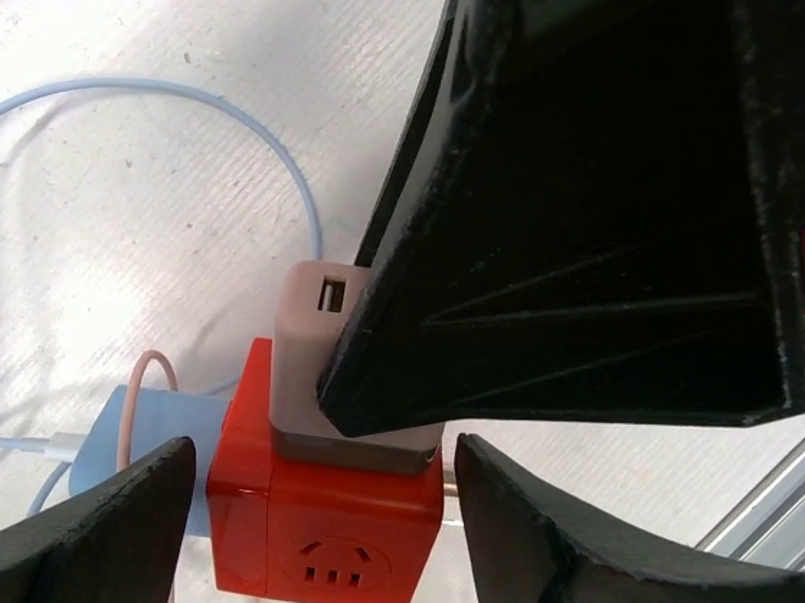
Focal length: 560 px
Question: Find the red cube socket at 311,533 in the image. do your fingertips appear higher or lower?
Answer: The fingertips are higher in the image.

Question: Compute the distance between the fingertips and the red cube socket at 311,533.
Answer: Approx. 1 inch.

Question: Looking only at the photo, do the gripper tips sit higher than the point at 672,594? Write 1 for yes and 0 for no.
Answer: 1.

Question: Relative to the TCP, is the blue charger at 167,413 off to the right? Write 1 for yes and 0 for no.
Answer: 0

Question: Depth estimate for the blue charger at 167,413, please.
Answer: Approx. 7 inches.

